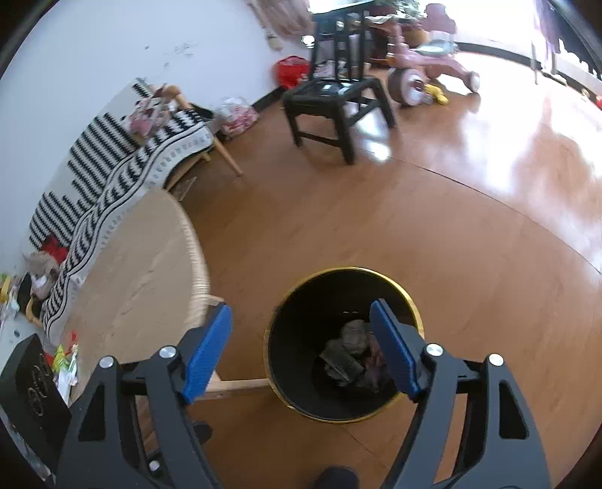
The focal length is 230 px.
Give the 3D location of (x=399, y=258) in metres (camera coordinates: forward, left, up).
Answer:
(0.620, -0.278, -0.037)

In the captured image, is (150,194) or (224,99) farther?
(224,99)

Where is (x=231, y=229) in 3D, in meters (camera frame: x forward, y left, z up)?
(1.009, 0.319, 0.076)

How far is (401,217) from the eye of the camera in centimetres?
69.1

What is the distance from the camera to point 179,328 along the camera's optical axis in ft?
0.651

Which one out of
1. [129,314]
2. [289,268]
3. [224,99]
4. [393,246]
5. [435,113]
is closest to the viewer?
[129,314]

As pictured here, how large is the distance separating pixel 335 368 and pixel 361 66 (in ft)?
3.513

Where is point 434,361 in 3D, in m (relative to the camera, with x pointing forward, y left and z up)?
(0.066, -0.048, -0.042)

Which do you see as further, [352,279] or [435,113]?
[435,113]

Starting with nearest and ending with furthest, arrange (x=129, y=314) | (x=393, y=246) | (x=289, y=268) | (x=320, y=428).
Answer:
1. (x=129, y=314)
2. (x=320, y=428)
3. (x=393, y=246)
4. (x=289, y=268)

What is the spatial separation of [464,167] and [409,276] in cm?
51.2

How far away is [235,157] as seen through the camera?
1.442 meters

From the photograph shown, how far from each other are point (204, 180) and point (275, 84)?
1193 millimetres

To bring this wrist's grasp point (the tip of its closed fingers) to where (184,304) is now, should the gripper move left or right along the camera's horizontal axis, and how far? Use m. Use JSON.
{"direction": "left", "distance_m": 0.124}

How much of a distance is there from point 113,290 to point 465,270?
0.829m

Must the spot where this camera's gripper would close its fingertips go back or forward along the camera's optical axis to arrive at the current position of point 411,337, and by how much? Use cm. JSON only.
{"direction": "back", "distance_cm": 4.7}

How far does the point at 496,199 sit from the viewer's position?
562mm

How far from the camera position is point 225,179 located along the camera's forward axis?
1.309 m

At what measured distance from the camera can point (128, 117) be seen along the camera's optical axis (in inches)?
39.51

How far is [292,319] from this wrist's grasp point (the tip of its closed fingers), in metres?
0.320

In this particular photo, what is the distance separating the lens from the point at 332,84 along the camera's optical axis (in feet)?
2.916

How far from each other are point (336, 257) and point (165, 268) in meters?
0.531

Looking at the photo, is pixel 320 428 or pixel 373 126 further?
pixel 373 126

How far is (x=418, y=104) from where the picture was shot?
0.983 metres

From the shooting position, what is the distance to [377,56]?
4.843 ft

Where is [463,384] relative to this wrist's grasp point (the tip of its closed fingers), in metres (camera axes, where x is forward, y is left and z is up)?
(-0.069, -0.061, -0.017)

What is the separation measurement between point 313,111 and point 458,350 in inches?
39.83
